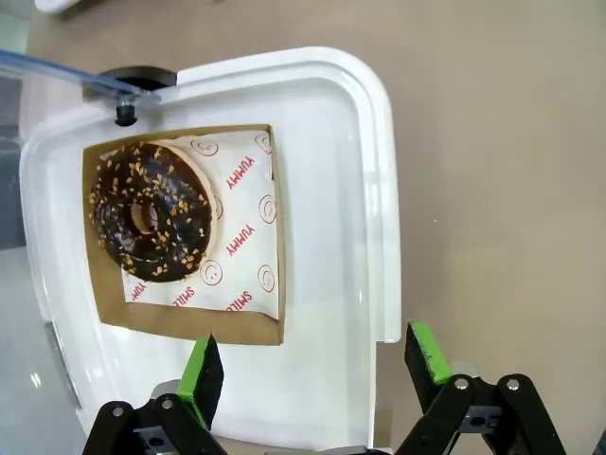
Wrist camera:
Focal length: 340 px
how much behind the spot at (175, 398) is the spot at (143, 218)
12.0cm
the spot at (331, 239) further from lens than the spot at (70, 322)
No
Report the depth value at the spot at (445, 257).
21.2cm
Find the depth of the spot at (131, 327).
21.8cm
Along the viewing direction, how far away is the spot at (246, 250)?
22.6cm
How far apart are the spot at (143, 218) and the spot at (331, 239) in real space, point to point?
12.6cm
Between the spot at (175, 398) and the spot at (246, 250), how far is it?
13.8cm
